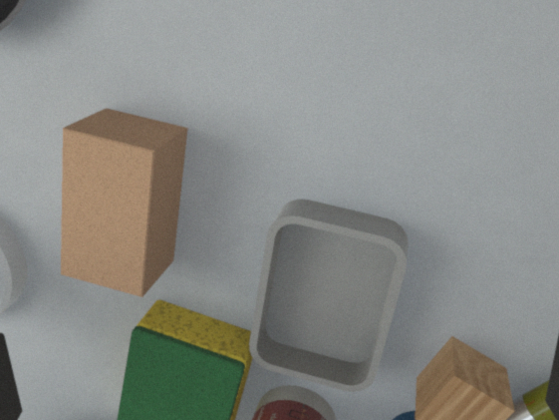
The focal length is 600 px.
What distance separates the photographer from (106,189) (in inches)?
12.66

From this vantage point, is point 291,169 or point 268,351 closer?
point 291,169

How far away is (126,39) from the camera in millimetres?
338

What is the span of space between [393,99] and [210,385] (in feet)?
0.663

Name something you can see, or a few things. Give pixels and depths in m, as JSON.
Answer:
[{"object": "sponge", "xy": [180, 385], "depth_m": 0.374}, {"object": "tray", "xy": [327, 293], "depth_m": 0.367}, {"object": "box", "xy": [121, 199], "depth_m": 0.322}, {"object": "block", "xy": [463, 395], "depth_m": 0.330}]

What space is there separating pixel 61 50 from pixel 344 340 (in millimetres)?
242

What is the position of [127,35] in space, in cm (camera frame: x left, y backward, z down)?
(8.5, -33.7, -9.7)

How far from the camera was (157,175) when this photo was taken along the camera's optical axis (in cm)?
32.0

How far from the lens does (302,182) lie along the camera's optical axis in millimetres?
346

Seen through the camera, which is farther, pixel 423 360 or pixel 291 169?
pixel 423 360

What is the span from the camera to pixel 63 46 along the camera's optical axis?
1.143 ft

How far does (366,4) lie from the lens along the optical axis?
0.302 meters

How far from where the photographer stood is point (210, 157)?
353 mm

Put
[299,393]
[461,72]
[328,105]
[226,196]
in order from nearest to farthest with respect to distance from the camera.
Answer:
1. [461,72]
2. [328,105]
3. [226,196]
4. [299,393]

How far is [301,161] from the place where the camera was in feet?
1.120

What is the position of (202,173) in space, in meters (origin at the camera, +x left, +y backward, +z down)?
(0.046, -0.358, -0.022)

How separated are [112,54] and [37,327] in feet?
0.692

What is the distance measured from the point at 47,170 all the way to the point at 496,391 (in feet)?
0.987
